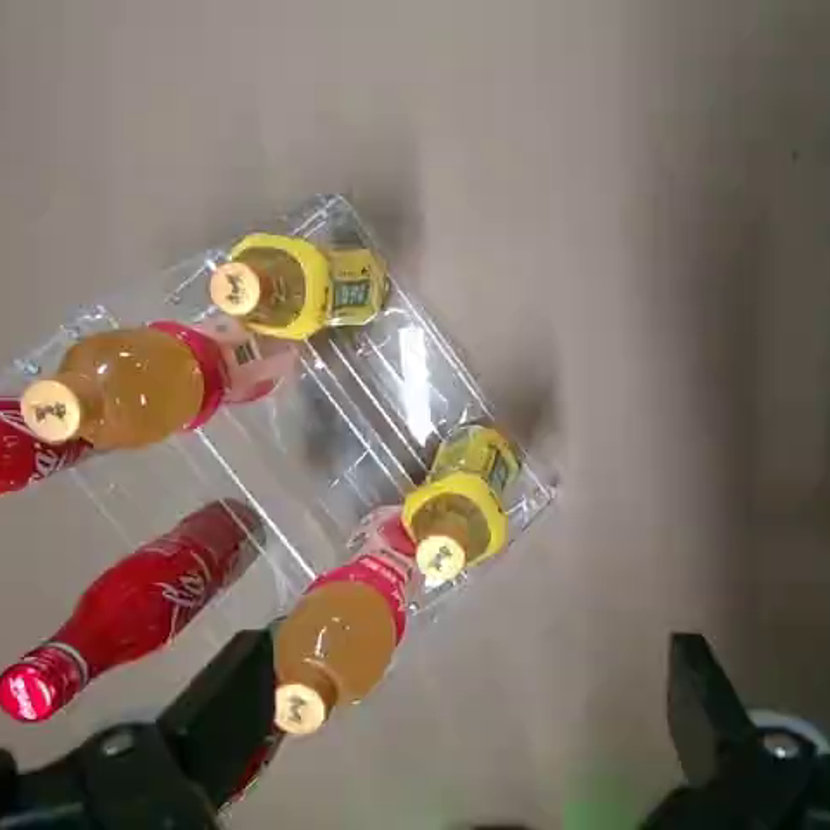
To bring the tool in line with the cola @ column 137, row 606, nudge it left.
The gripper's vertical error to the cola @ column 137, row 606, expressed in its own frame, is 6.4 centimeters down.
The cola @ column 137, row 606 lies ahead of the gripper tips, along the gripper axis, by 17.2 centimeters.
